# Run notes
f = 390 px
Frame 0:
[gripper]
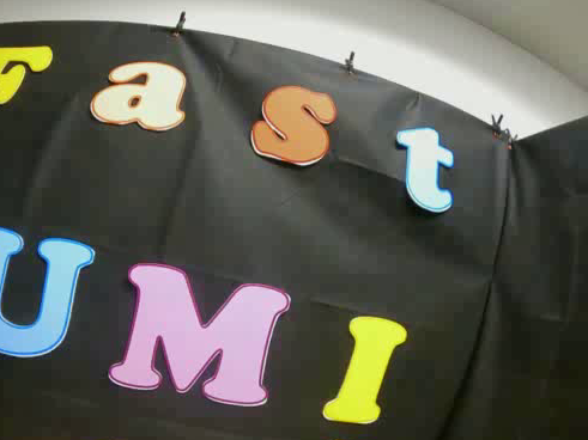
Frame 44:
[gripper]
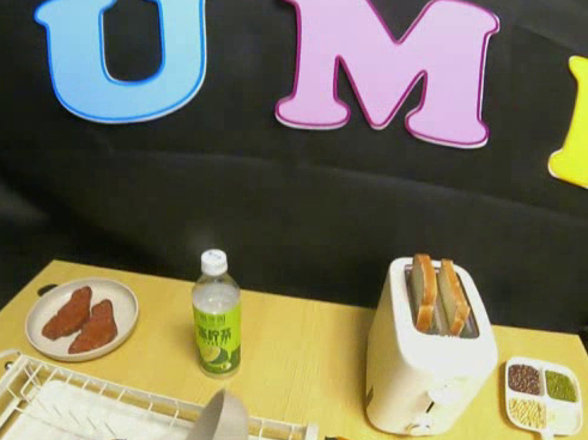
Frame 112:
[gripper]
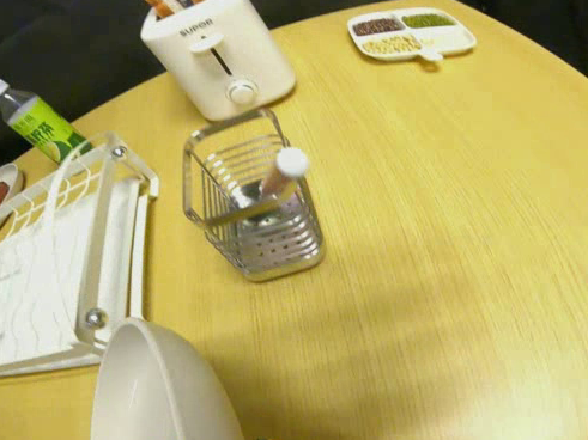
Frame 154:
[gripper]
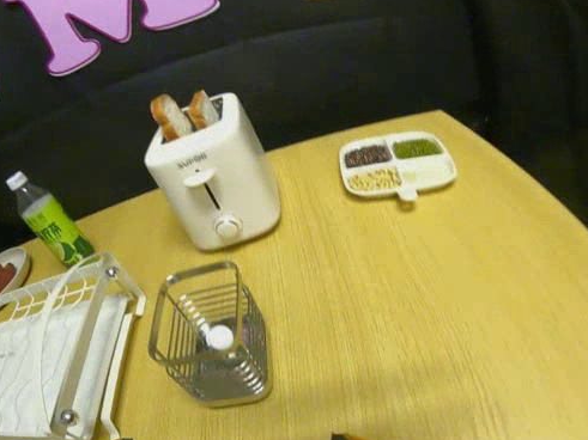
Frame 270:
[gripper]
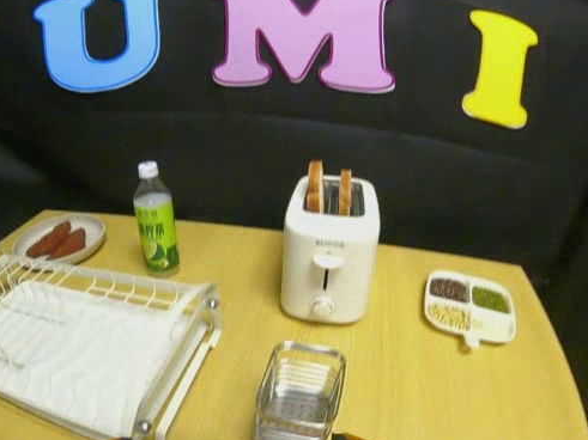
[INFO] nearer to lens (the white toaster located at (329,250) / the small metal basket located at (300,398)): the small metal basket
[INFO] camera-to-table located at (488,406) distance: 38.3 cm
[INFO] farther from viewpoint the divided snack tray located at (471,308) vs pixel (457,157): pixel (457,157)
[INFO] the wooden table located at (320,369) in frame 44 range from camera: 51.2 cm
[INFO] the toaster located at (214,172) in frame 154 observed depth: 41.7 cm
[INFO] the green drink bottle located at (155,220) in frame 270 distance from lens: 56.1 cm
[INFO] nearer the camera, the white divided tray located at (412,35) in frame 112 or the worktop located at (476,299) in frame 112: the worktop
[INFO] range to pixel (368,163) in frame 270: 77.8 cm
